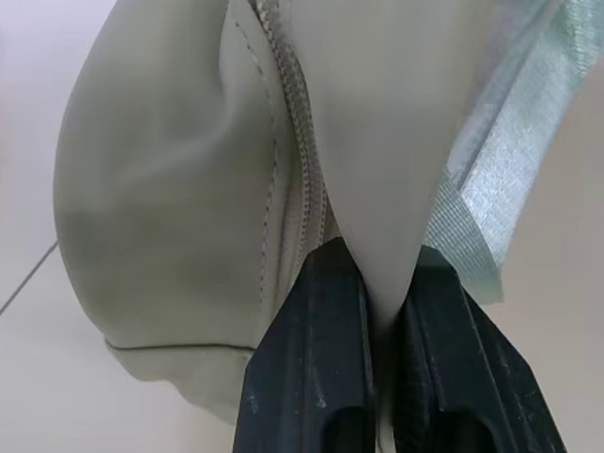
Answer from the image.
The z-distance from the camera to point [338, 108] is 7.7 cm.
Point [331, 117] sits 7.8 cm from the camera.
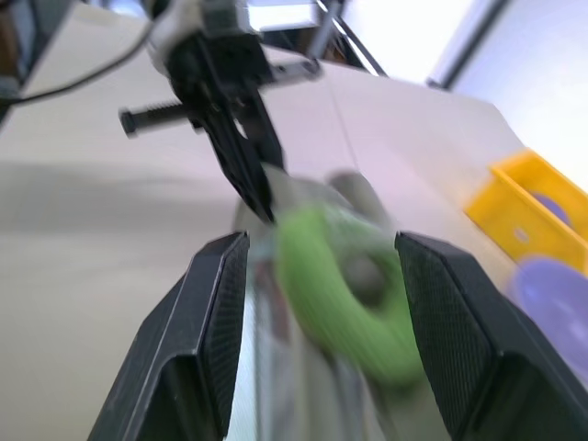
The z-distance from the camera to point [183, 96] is 20.9 cm.
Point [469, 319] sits 6.2 cm from the camera.
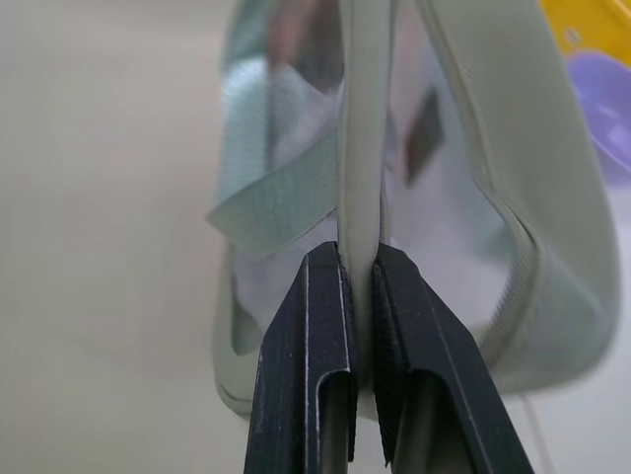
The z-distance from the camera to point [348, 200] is 8.3 cm.
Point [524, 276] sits 8.6 cm from the camera.
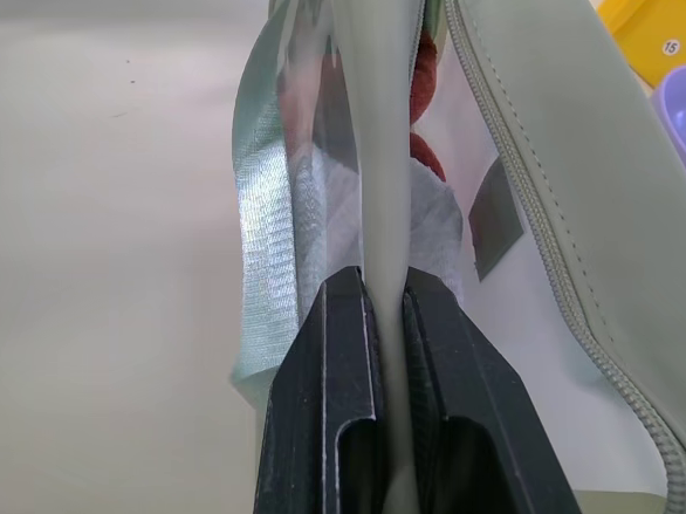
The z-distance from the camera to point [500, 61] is 9.3 cm.
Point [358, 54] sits 8.5 cm from the camera.
